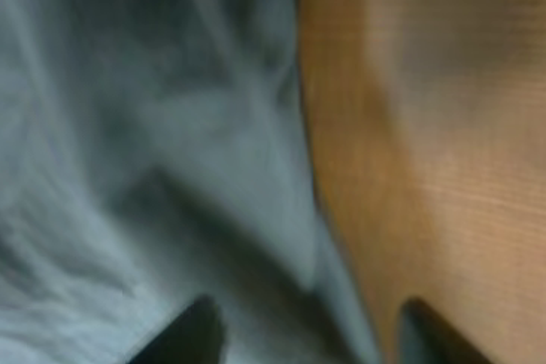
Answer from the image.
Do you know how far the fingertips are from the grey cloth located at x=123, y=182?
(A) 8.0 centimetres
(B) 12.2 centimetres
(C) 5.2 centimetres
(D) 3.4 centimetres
(A) 8.0 centimetres
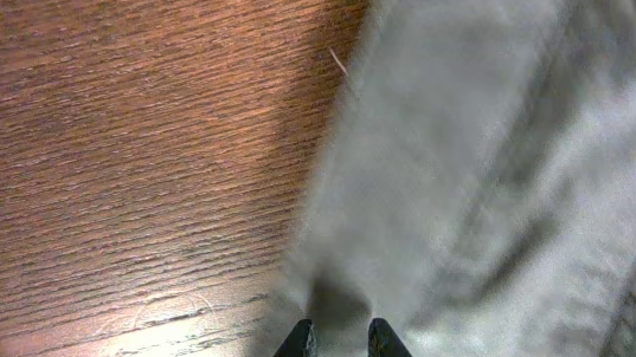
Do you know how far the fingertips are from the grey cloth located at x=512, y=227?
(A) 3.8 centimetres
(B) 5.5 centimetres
(B) 5.5 centimetres
